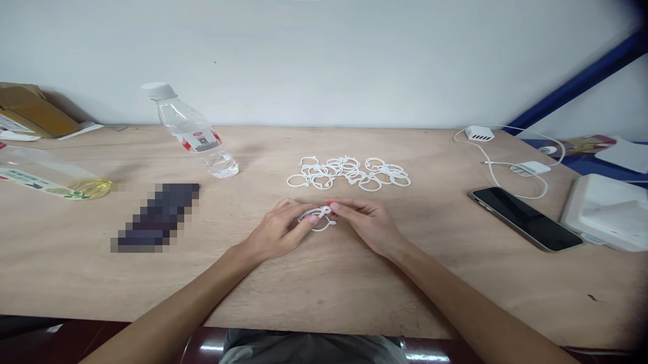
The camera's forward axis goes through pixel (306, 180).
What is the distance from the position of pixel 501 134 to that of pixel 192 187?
930 mm

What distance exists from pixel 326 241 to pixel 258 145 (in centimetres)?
38.4

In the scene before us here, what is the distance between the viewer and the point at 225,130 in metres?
0.543

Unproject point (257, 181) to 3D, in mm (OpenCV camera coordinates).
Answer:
(-113, 2, 358)

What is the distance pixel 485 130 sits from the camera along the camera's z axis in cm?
48.4

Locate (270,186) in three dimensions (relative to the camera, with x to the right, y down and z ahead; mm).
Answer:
(-79, 17, 347)

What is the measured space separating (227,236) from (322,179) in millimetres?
234

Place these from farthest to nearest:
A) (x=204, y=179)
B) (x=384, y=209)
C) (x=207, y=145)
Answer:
(x=204, y=179)
(x=207, y=145)
(x=384, y=209)

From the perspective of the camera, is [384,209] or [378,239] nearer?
[378,239]

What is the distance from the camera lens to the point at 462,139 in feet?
1.581

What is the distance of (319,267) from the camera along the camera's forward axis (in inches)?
9.17

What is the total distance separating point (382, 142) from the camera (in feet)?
1.532

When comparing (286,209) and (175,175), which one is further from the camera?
(175,175)

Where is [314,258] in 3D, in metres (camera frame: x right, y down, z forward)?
(0.012, 0.159, 0.241)

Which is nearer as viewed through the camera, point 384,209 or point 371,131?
point 384,209

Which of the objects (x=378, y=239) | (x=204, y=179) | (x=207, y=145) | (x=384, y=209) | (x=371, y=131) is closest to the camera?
(x=378, y=239)

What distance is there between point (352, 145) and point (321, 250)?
37.0 centimetres

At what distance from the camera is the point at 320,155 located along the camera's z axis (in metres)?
0.426

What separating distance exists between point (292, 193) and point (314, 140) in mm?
250

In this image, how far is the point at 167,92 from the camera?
21.4 centimetres

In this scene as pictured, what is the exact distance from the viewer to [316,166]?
0.378 metres

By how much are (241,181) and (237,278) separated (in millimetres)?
238

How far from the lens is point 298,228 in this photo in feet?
0.684
